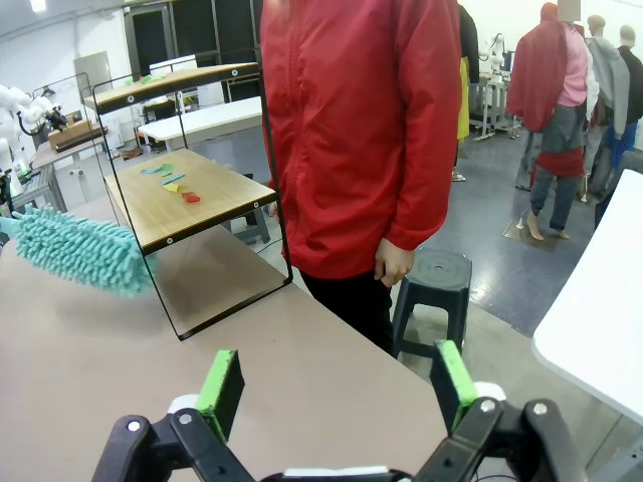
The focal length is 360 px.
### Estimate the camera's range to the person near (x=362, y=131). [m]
0.549

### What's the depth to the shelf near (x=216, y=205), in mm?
487

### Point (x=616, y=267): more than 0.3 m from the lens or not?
Yes

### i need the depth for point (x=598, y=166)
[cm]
253.2

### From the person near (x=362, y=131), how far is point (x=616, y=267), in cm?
56.1

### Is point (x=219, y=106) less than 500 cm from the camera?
Yes

